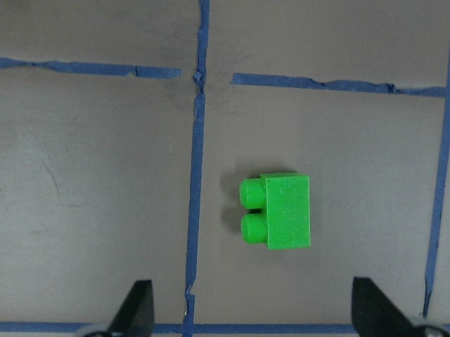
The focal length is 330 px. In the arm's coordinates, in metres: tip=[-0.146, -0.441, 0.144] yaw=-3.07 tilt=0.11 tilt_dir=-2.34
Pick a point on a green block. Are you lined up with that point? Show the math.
Green block: pixel (278, 194)
Going straight down, the gripper lands at: (227, 223)
Gap right in the picture ≈ 0.042 m
Gap up in the picture ≈ 0.030 m
Picture right, in the arm's axes = (cos(yaw), sin(yaw)) = (cos(-3.07), sin(-3.07)) = (-0.997, -0.072)
Picture up, in the arm's axes = (-sin(yaw), cos(yaw)) = (0.072, -0.997)
Move = gap right · picture right + gap up · picture up = 0.042 · (-0.997, -0.072) + 0.030 · (0.072, -0.997) = (-0.040, -0.033) m
Target = tip + move = (-0.146, -0.441) + (-0.040, -0.033) = (-0.186, -0.474) m
Distance to move = √((-0.040)² + (-0.033)²) = 0.052 m
Lined up (within 0.02 m)? 0.052 ≥ 0.02, so no
